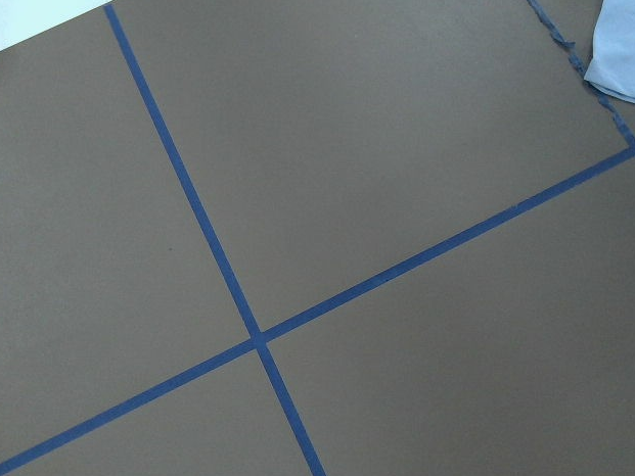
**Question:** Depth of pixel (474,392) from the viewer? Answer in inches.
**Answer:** 16.2 inches

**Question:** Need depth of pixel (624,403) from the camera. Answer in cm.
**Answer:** 40.4 centimetres

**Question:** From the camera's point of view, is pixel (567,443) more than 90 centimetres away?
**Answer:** Nope

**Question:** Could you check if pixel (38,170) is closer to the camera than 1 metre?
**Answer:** Yep

